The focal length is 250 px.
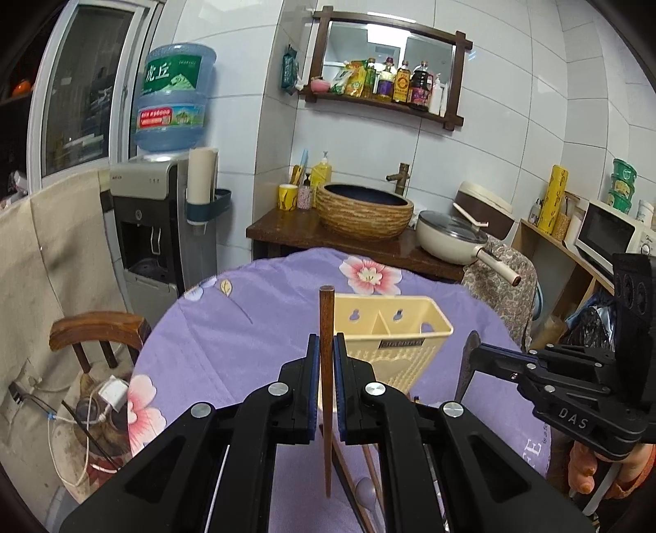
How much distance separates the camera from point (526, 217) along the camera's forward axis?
106.1 centimetres

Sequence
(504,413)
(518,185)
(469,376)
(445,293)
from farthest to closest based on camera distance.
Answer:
(518,185), (445,293), (504,413), (469,376)

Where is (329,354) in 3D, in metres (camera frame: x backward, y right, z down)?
(-0.117, 0.001, 0.037)

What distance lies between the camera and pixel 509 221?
0.893 m

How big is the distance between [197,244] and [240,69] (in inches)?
26.20

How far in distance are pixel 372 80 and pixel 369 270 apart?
2.861 feet

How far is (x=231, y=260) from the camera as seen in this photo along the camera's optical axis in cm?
100.4

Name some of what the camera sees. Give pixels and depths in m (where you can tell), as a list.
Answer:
- purple floral tablecloth (230, 328): 0.418 m
- woven basin (365, 209): 0.788 m
- microwave (611, 234)
- water dispenser (164, 213)
- wooden counter (287, 230): 0.879 m
- cream two-compartment utensil holder (394, 328): 0.328 m

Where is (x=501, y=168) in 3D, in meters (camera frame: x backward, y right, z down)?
(-0.977, 0.891, -0.551)

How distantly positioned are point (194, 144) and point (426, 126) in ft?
3.277

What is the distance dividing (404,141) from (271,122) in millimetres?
620

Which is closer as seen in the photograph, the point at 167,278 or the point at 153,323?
the point at 167,278

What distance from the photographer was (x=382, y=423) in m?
0.065

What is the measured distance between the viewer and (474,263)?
81.0 cm

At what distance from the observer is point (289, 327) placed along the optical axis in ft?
1.467

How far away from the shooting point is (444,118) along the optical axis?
87.3 centimetres

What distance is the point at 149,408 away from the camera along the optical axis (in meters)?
0.246

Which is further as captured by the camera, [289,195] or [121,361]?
[289,195]
